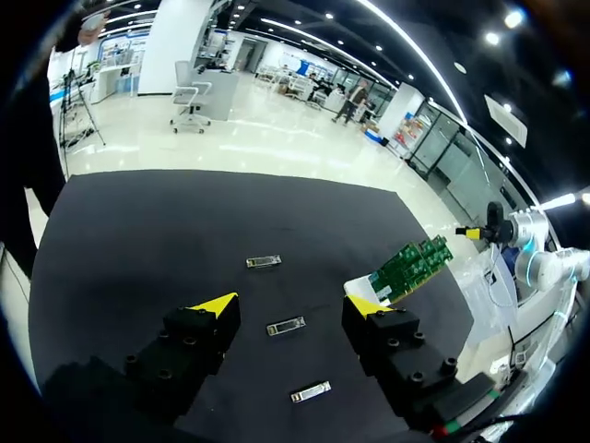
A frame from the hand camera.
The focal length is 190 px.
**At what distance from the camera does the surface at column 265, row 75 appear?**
447.5 centimetres

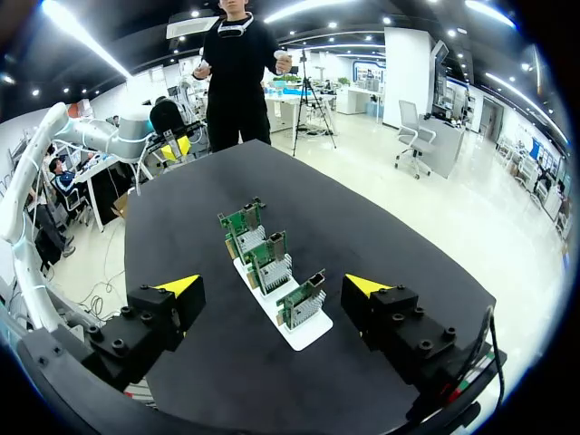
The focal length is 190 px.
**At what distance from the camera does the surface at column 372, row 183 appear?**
193.1 centimetres

